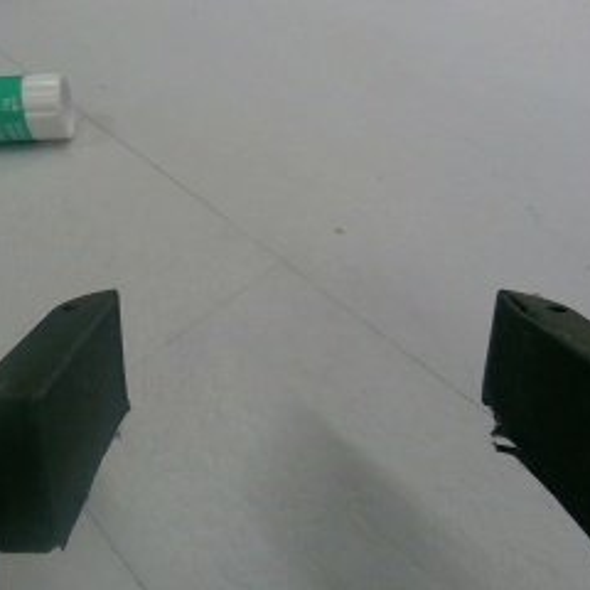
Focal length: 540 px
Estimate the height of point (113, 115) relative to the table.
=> 0.0 centimetres.
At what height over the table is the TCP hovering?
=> 4.2 centimetres.
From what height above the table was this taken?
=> 13.2 centimetres.
